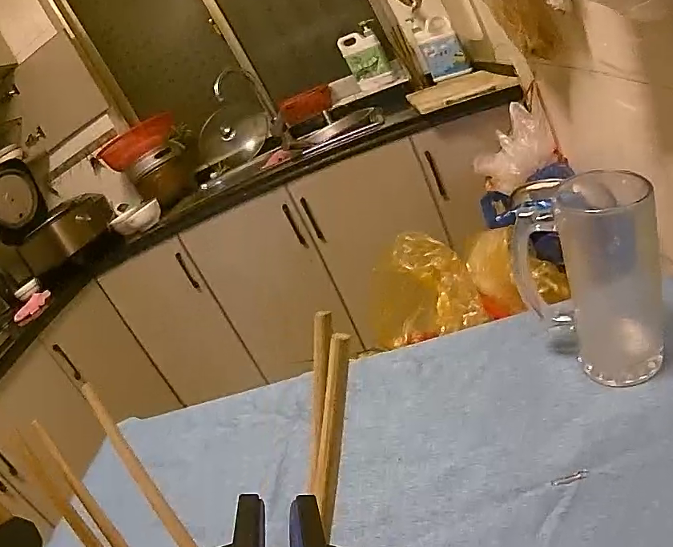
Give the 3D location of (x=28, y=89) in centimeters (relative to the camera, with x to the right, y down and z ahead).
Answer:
(-124.4, -86.6, 170.4)

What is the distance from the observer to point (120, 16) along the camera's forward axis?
66.22 inches

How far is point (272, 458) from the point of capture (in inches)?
16.57

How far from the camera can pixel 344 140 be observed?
51.61 inches

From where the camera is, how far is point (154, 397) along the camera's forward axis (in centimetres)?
158.2

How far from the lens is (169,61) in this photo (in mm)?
1770

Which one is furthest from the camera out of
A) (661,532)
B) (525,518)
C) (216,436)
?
(216,436)

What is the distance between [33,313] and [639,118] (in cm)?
155.6

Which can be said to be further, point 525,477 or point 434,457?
point 434,457

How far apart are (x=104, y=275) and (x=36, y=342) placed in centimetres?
37.9

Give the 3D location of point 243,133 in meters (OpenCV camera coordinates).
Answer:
(-0.343, -0.556, 1.848)

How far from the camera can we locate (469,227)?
1351mm

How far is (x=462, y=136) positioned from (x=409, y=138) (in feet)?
0.464

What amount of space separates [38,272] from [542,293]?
60.72 inches

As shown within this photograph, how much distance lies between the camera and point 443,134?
4.084 ft

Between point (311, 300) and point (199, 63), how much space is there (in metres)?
1.063

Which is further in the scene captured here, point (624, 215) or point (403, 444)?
point (403, 444)

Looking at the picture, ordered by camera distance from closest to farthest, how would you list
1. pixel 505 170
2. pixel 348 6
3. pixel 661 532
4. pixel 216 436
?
pixel 661 532
pixel 216 436
pixel 505 170
pixel 348 6

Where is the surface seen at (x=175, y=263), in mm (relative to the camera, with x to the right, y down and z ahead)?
(-492, -42, 1467)

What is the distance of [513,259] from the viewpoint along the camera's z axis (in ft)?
1.241

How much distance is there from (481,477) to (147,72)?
6.416ft

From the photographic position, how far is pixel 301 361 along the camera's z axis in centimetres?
160.9
